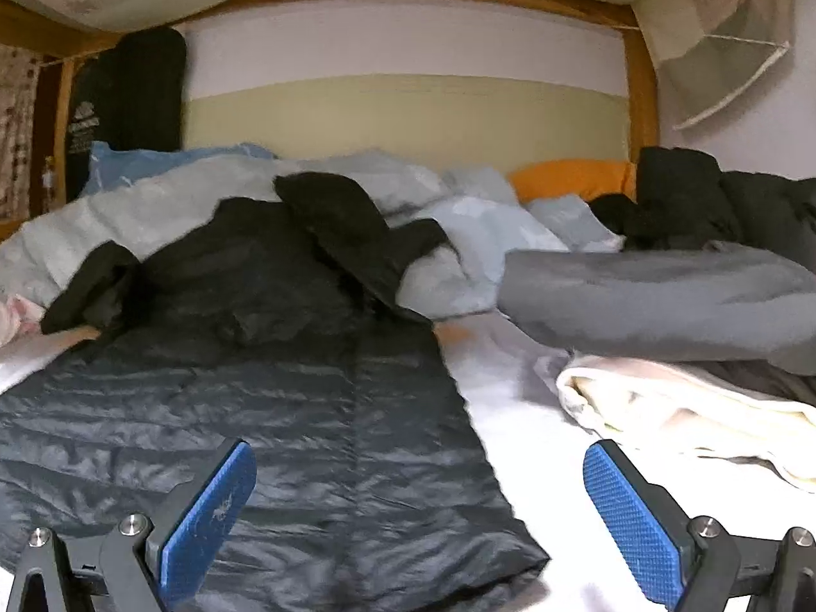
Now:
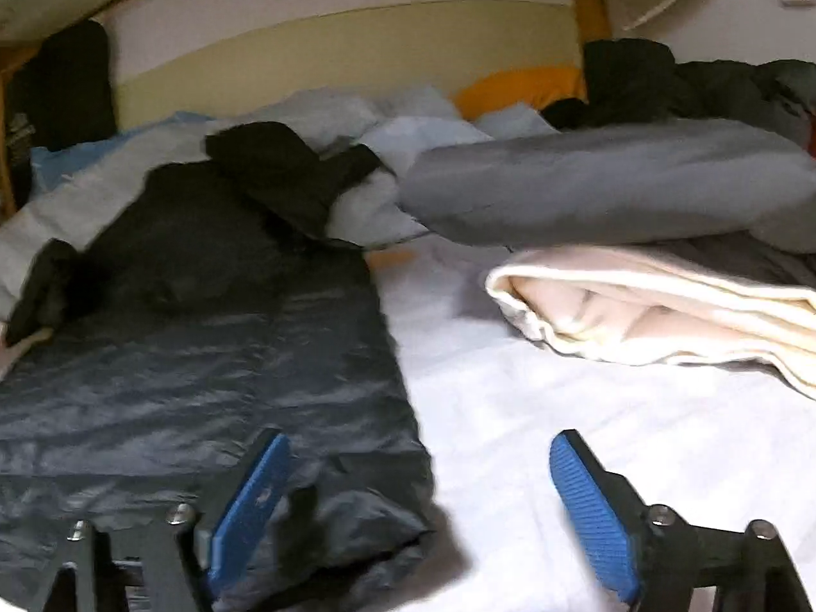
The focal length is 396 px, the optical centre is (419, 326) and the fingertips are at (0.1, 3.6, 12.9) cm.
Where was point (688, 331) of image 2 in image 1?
[707, 432]
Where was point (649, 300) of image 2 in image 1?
[681, 405]
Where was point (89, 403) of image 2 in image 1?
[170, 424]
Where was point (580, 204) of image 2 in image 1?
[642, 330]
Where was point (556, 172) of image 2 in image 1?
[625, 299]
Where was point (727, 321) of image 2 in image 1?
[738, 426]
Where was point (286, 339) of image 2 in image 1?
[372, 398]
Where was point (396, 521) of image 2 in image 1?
[526, 552]
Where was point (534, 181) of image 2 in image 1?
[608, 303]
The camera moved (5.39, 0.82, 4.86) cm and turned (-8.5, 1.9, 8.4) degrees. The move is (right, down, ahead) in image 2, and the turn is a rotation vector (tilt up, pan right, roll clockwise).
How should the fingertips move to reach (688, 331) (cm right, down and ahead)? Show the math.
Match in image 1: (707, 432)
Lens distortion: too large to triangulate
Depth ≈ 19.0 cm
Right of the camera ≈ 15.6 cm
Down from the camera ≈ 0.3 cm
Offset = (right, down, depth) − fingertips = (15.6, 0.3, 19.0) − (0.1, 3.6, 12.9) = (15.5, -3.3, 6.1) cm
If I closed now, would that point be between the fingertips? no
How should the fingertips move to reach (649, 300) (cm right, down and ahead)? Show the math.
Match in image 1: (681, 405)
Lens distortion: too large to triangulate
Depth ≈ 19.7 cm
Right of the camera ≈ 13.1 cm
Down from the camera ≈ -1.5 cm
Offset = (right, down, depth) − fingertips = (13.1, -1.5, 19.7) − (0.1, 3.6, 12.9) = (13.0, -5.1, 6.8) cm
If I closed now, would that point be between the fingertips? no
